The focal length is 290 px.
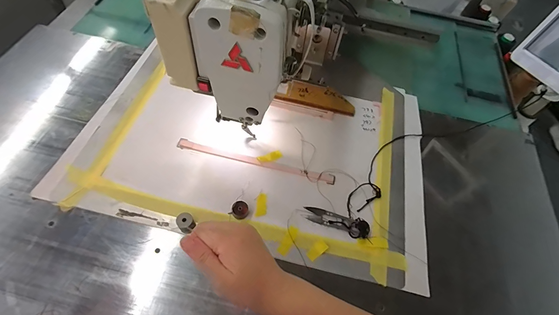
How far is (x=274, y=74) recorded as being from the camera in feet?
1.14

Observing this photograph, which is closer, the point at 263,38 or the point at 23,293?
the point at 263,38

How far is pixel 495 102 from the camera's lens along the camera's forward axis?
2.121ft

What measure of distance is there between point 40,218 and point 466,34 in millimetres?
976

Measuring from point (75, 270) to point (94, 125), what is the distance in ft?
0.80

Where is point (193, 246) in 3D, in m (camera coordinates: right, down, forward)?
(-0.081, 0.084, 0.277)

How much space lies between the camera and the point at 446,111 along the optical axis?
0.60 m

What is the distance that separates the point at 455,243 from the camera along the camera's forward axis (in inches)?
18.38

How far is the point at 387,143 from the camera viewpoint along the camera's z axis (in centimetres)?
54.1

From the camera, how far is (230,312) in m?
0.38

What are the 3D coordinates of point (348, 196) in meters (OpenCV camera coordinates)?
(0.113, 0.064, 0.478)

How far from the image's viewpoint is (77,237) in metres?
0.41

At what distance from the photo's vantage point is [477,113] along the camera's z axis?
611 mm

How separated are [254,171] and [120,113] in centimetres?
26.9

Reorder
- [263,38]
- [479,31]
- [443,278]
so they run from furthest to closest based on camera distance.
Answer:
[479,31] → [443,278] → [263,38]

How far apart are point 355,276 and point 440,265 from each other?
0.489ft

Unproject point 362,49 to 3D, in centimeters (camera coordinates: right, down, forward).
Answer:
(18.5, -23.9, 65.1)

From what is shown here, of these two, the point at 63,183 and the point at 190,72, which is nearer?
the point at 190,72

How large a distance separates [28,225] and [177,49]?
33.3 cm

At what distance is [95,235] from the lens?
41.7cm

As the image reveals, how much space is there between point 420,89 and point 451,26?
0.904 ft

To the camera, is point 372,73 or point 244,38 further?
point 372,73

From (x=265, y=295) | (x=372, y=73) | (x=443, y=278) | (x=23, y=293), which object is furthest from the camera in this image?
(x=372, y=73)
